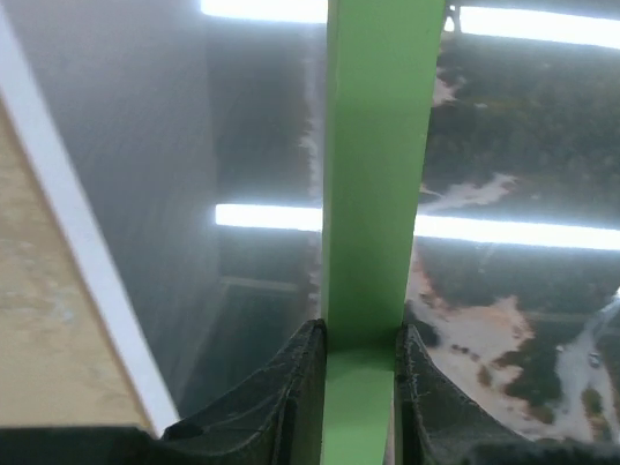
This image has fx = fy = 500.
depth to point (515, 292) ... 24 centimetres
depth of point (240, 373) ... 29 centimetres
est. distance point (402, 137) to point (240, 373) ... 21 centimetres
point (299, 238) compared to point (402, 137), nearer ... Point (402, 137)
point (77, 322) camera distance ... 29 centimetres
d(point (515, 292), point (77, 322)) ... 24 centimetres
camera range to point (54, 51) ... 22 centimetres
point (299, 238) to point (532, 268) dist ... 12 centimetres
